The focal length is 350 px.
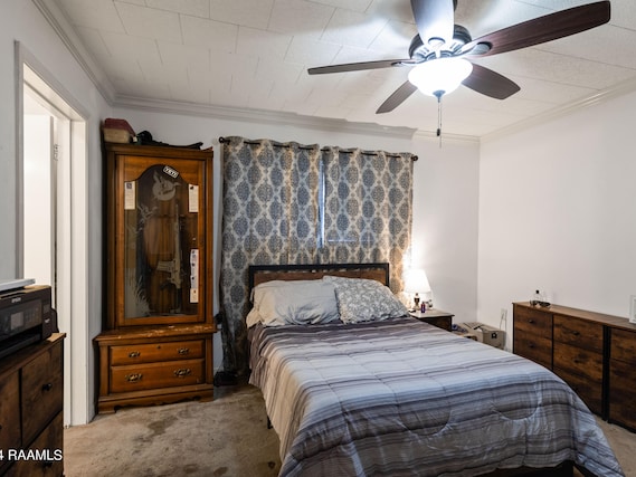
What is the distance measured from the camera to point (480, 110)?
132 inches

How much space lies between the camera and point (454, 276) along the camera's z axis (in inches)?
168

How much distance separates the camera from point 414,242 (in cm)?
411

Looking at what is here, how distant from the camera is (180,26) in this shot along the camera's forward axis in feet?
6.75

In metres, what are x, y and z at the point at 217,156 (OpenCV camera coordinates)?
(-0.99, -0.80, 3.42)

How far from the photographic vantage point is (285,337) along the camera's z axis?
8.11 feet

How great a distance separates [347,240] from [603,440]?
99.6 inches

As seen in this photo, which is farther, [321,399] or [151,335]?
[151,335]

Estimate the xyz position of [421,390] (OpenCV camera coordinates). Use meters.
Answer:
(0.49, 0.72, 1.64)

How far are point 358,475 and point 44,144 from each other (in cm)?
284

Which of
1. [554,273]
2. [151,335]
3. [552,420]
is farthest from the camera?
[554,273]

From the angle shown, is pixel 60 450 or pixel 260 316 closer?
pixel 60 450

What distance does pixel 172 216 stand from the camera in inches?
120

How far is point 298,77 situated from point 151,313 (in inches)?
90.5

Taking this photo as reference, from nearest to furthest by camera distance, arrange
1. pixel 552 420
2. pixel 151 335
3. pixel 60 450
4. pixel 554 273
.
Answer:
pixel 60 450, pixel 552 420, pixel 151 335, pixel 554 273

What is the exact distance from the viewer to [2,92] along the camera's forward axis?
143 cm

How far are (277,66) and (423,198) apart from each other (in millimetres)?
2366

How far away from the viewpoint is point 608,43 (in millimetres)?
2139

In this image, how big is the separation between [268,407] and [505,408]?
1.29 meters

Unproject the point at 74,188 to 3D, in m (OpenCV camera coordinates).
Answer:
(-1.72, -0.35, 2.47)

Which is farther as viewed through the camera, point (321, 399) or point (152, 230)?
point (152, 230)

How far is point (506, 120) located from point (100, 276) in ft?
13.5

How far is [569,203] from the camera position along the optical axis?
3244 millimetres
